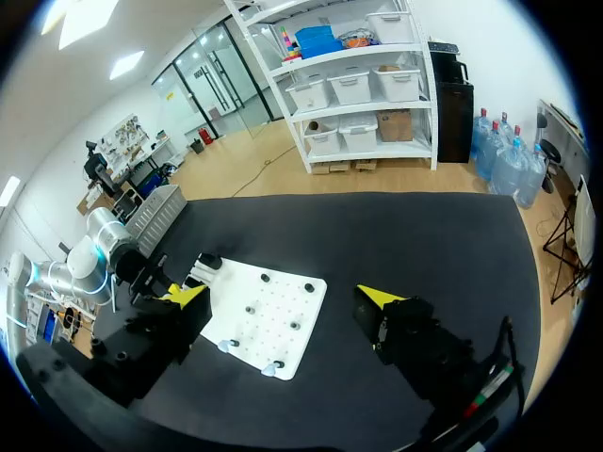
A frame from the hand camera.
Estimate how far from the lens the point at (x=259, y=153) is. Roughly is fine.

About 258 cm.

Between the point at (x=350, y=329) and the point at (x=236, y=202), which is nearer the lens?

The point at (x=350, y=329).

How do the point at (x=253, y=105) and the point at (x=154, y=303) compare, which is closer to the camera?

The point at (x=154, y=303).

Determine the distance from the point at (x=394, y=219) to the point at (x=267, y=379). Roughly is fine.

About 32 cm.

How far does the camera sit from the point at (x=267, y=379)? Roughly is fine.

About 21 cm.

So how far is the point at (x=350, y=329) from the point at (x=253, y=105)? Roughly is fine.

About 389 cm.

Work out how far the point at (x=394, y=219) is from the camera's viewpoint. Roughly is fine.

About 31 cm.

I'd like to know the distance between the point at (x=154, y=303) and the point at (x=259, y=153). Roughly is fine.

About 271 cm.

